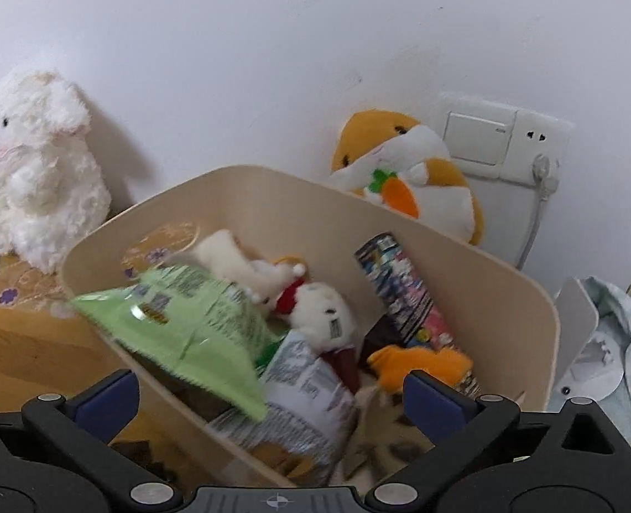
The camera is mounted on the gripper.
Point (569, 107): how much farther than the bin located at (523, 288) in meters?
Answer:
0.134
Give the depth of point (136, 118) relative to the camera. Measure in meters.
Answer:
0.443
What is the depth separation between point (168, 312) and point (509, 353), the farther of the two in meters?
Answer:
0.074
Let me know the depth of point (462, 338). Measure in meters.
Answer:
0.315
